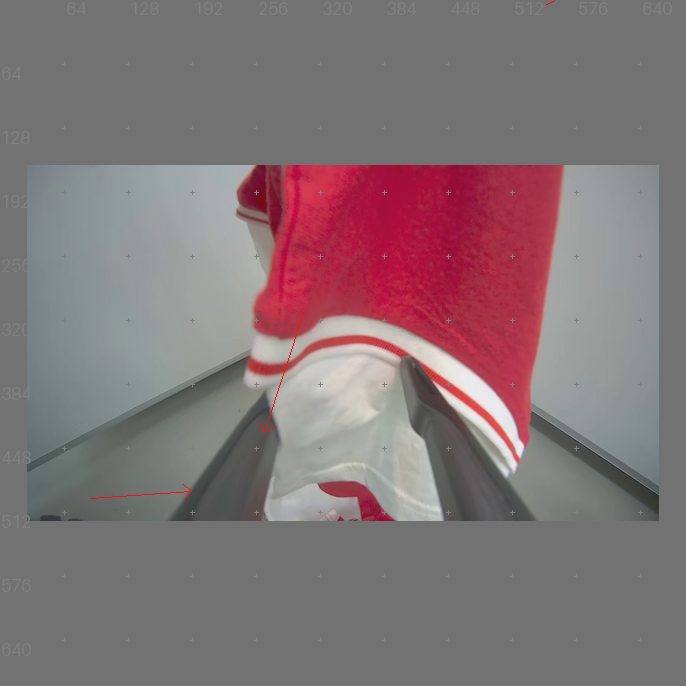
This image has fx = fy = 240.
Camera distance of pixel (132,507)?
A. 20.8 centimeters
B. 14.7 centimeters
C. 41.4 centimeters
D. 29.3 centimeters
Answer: C.
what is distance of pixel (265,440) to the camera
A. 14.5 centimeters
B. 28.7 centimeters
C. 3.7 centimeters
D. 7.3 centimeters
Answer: D.
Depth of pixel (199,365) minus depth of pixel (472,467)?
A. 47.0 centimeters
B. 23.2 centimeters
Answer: A.
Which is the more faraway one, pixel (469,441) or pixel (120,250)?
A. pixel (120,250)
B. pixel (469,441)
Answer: A.
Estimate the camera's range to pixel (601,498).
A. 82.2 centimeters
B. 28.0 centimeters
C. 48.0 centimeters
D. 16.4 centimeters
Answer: C.
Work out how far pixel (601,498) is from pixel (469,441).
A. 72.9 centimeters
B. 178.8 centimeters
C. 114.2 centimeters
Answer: A.
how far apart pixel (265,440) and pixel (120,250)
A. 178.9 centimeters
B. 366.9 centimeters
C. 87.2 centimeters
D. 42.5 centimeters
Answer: D.
